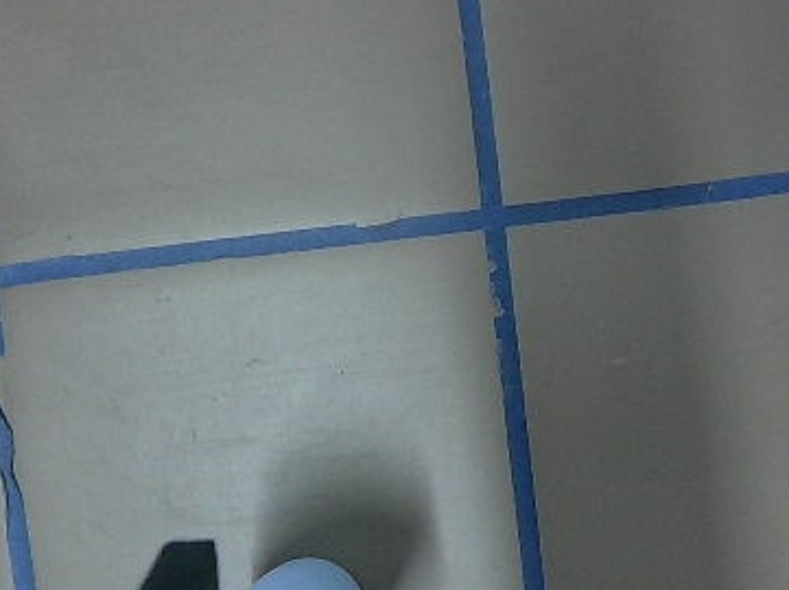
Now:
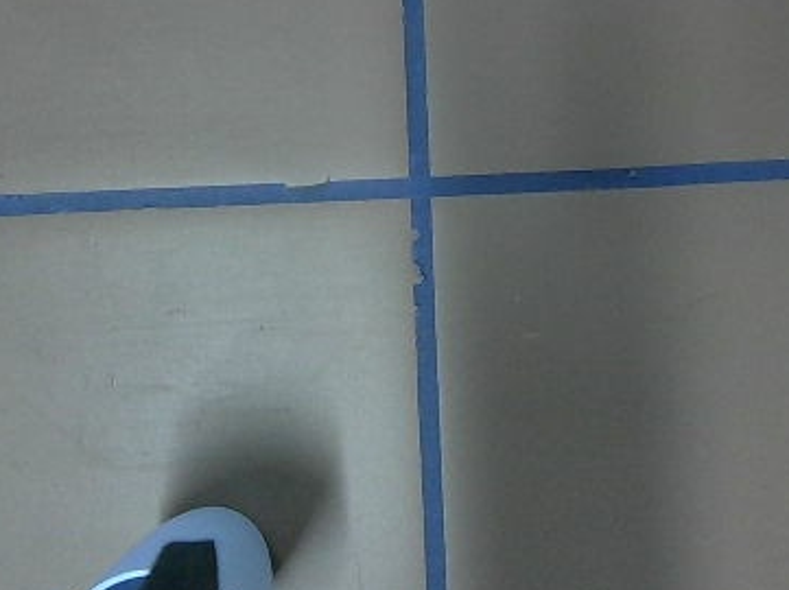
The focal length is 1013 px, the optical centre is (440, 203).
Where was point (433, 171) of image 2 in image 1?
[506, 200]
